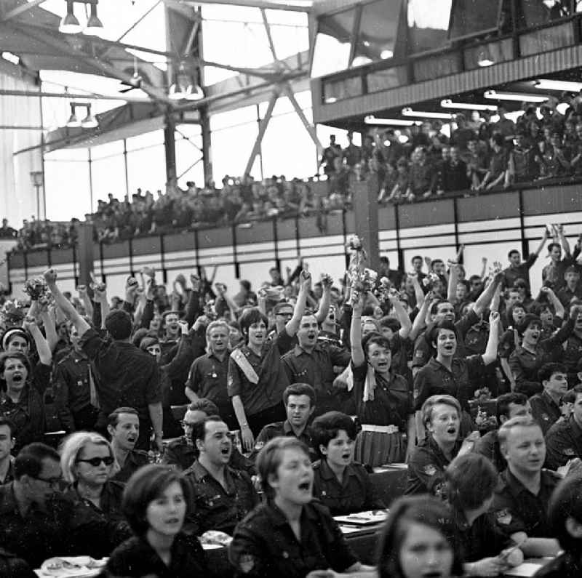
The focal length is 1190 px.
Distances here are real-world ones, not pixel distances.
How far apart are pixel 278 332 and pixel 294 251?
50.2 feet

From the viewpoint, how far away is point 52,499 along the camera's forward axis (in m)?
6.00

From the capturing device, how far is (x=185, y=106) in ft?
122

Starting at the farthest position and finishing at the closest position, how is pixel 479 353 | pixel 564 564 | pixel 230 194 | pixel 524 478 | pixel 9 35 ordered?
pixel 9 35, pixel 230 194, pixel 479 353, pixel 524 478, pixel 564 564

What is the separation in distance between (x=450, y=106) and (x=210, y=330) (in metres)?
14.8

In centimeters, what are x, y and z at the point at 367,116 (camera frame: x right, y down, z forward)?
(163, -369, 2539)

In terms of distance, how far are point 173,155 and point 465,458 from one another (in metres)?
33.9

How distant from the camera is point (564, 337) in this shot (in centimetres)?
1215

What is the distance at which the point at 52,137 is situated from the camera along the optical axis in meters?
41.8

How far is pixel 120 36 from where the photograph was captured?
1339 inches

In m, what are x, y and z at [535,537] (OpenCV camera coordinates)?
(1.23, 1.25, 5.95)

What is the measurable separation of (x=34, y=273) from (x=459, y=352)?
2466 cm

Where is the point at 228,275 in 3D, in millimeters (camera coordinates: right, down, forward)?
(-1488, -331, 28422)

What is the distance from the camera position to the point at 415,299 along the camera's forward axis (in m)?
16.7

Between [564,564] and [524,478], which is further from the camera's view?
[524,478]

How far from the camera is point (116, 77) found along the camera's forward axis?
118ft

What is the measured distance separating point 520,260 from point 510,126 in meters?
2.74

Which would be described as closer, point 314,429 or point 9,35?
point 314,429

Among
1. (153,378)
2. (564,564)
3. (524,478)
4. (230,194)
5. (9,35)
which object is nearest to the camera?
(564,564)

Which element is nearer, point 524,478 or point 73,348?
point 524,478

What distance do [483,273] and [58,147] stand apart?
24358mm

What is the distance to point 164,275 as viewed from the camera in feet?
98.2

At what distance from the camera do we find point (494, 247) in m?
22.2
